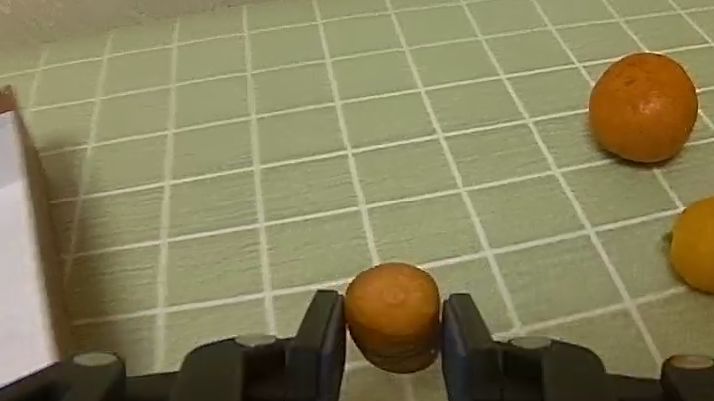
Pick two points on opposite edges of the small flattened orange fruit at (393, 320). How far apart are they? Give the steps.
True size ≈ 2.3 cm
Opposite edges: (393, 262), (393, 373)
Size in the image = 373 - 262 = 111 px
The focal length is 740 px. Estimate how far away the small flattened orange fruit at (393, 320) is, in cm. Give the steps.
Depth = focal length · true size / size in the image = 740 · 2.3 / 111 = 15.3 cm
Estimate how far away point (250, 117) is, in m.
0.32
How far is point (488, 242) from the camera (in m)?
0.26
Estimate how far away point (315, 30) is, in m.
0.38
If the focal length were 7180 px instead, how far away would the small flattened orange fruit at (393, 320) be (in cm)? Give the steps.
Depth = focal length · true size / size in the image = 7180 · 2.3 / 111 = 148.8 cm
